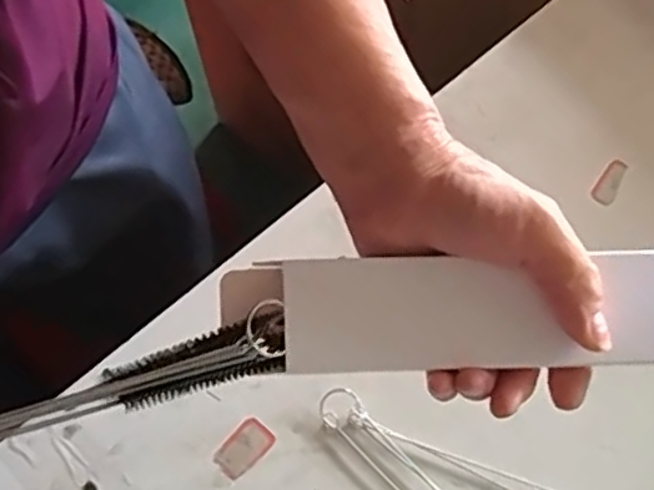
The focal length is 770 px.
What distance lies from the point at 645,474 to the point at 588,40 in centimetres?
31.3

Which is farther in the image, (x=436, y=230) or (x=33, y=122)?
(x=33, y=122)

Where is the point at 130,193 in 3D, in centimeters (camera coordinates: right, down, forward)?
(-14.1, -3.6, 55.6)

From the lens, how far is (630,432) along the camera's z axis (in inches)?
18.31

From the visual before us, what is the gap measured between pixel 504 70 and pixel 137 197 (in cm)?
28.6

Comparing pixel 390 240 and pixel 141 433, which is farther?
pixel 141 433

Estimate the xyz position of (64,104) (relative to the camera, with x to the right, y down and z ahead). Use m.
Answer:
(-0.153, -0.081, 0.454)

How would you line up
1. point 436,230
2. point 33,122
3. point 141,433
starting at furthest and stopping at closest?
point 141,433 > point 33,122 > point 436,230

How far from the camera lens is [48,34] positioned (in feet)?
1.426

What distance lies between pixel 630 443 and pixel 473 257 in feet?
0.675

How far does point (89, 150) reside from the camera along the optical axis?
19.97 inches

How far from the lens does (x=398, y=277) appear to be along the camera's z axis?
1.150 feet

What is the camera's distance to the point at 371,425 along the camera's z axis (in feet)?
1.526

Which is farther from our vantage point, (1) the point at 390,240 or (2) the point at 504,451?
(2) the point at 504,451

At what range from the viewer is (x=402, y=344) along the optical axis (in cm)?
34.6

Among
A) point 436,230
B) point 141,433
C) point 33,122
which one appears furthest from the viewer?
point 141,433

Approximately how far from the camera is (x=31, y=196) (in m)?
0.457

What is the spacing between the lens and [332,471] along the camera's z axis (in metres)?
0.458

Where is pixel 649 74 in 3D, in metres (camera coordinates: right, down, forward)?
(0.231, -0.121, 0.564)

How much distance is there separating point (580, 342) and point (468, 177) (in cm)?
8.7

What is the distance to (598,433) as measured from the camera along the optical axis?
0.464 metres

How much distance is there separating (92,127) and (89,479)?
8.71 inches

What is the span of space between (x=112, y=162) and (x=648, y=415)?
38.3cm
